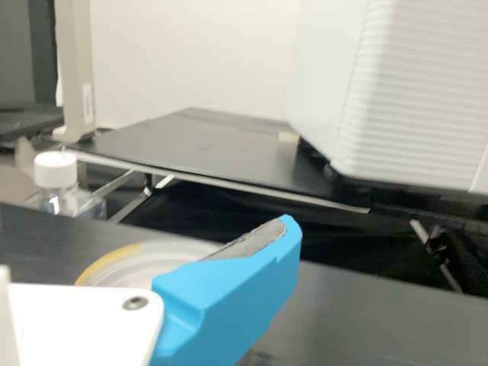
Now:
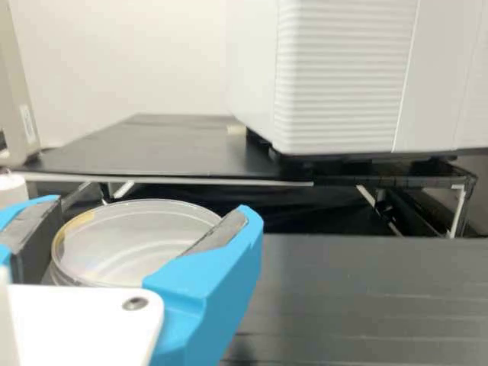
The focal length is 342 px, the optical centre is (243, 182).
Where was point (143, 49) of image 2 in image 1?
[207, 44]
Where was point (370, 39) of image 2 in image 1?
[466, 61]
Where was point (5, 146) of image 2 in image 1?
[63, 123]
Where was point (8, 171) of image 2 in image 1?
[62, 148]
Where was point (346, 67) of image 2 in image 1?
[432, 89]
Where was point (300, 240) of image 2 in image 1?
[352, 278]
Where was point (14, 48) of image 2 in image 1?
[84, 27]
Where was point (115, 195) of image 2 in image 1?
[156, 186]
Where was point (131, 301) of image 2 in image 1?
on the gripper
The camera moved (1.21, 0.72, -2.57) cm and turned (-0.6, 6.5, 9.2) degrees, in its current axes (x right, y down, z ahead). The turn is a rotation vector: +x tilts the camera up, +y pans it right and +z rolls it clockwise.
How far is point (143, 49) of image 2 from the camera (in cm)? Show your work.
Same point in image 1: (207, 44)
Lens distortion: small
Corrected for the turn = (207, 44) rotated by (0.6, -6.5, -9.2) degrees = (144, 48)
Parallax in x = 144 - 143 = 1 px, too small to triangulate
Depth ≈ 114.9 cm
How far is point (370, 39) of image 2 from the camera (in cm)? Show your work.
Same point in image 1: (466, 61)
Lens distortion: small
Corrected for the turn = (466, 61) rotated by (0.6, -6.5, -9.2) degrees = (395, 35)
Parallax in x = 395 - 370 = 25 px
Pixels from centre = 395 - 243 = 152 px
Depth = (focal length · move right - pixels from centre · move ahead) / parallax = (342 · 1.21 - 152 · (-2.57)) / 25 = (413.82 - (-390.64)) / 25 = 804.46 / 25 = 32.2 cm
